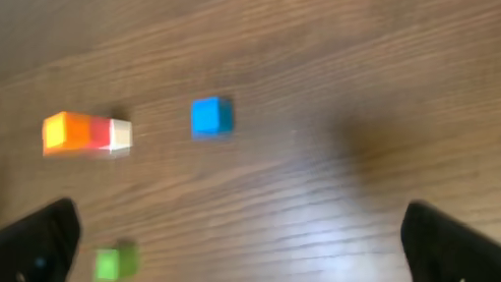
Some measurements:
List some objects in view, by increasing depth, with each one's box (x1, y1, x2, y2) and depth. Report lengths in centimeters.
- blue cube: [192, 97, 234, 138]; 27.5 cm
- orange cube: [43, 112, 91, 155]; 28.1 cm

